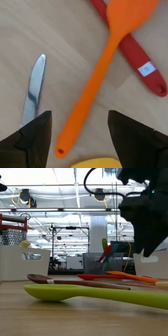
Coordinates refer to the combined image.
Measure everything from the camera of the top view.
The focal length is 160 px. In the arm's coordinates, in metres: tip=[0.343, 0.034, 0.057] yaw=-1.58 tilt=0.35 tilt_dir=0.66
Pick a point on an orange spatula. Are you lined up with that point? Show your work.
Orange spatula: pixel (103, 69)
Going straight down, the gripper lands at: (86, 104)
Error right in the picture ≈ 0.016 m
Error up in the picture ≈ 0.035 m
Picture right, in the arm's axes = (cos(yaw), sin(yaw)) = (cos(-1.58), sin(-1.58)) = (-0.009, -1.000)
Picture up, in the arm's axes = (-sin(yaw), cos(yaw)) = (1.000, -0.009)
Move = error right * picture right + error up * picture up = 0.016 * (-0.009, -1.000) + 0.035 * (1.000, -0.009) = (0.035, -0.016) m
New position = tip + move = (0.343, 0.034) + (0.035, -0.016) = (0.378, 0.018) m
Length of the move = sqrt(0.035^2 + (-0.016)^2) = 0.038 m
Lined up (within 0.02 m)? 0.038 >= 0.02, so no
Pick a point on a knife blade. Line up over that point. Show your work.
Knife blade: pixel (33, 91)
Going straight down, the gripper lands at: (86, 104)
Error right in the picture ≈ -0.060 m
Error up in the picture ≈ 0.011 m
Picture right, in the arm's axes = (cos(yaw), sin(yaw)) = (cos(-1.58), sin(-1.58)) = (-0.009, -1.000)
Picture up, in the arm's axes = (-sin(yaw), cos(yaw)) = (1.000, -0.009)
Move = error right * picture right + error up * picture up = -0.060 * (-0.009, -1.000) + 0.011 * (1.000, -0.009) = (0.012, 0.060) m
New position = tip + move = (0.343, 0.034) + (0.012, 0.060) = (0.355, 0.094) m
Length of the move = sqrt(0.012^2 + 0.060^2) = 0.061 m
Already lined up (within 0.02 m)? 0.061 >= 0.02, so no
